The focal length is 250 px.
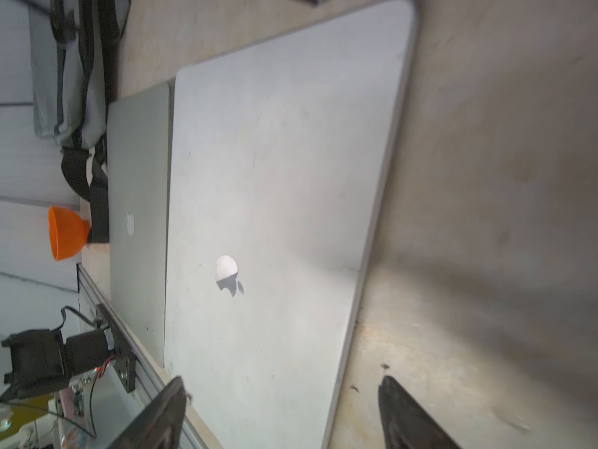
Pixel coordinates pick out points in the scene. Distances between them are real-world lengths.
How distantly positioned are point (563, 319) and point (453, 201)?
5.1 centimetres

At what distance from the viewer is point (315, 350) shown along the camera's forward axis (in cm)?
15.1

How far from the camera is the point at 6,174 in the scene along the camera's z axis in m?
0.477

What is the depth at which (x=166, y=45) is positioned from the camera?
0.261m

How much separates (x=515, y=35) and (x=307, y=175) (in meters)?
0.096

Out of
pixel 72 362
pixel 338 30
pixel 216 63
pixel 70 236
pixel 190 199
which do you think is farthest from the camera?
pixel 70 236

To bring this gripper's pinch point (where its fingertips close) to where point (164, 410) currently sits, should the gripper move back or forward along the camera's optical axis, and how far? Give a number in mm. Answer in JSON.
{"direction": "back", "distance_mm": 22}

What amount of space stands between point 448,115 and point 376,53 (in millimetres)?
43

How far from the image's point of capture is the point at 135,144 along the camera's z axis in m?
0.291

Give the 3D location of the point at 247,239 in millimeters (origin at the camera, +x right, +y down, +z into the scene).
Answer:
(-39, 11, 187)

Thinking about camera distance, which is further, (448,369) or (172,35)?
(172,35)

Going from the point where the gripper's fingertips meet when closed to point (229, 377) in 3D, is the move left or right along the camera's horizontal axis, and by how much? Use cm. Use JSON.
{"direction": "left", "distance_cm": 5.6}

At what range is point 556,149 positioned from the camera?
9.1 centimetres

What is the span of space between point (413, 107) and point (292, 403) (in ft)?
0.583

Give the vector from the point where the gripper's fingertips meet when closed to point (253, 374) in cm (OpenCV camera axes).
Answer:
(-3.0, 5.6, 9.8)

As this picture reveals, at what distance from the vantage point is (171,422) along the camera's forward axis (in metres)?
0.076

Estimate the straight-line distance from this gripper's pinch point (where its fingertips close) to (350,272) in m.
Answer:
0.060

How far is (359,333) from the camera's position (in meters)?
0.137

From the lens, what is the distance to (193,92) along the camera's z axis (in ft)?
0.716

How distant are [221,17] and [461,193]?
0.214m

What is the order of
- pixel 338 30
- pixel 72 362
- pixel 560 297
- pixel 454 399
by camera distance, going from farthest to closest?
pixel 72 362, pixel 338 30, pixel 454 399, pixel 560 297

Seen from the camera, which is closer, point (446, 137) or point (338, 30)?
point (446, 137)

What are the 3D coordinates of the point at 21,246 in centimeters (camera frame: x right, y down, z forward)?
(-61.8, 4.6, 51.7)

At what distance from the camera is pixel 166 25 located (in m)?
0.259

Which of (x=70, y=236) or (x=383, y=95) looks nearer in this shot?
(x=383, y=95)

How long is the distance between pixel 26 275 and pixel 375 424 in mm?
778

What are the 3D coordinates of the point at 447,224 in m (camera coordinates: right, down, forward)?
(0.063, 0.000, 0.111)
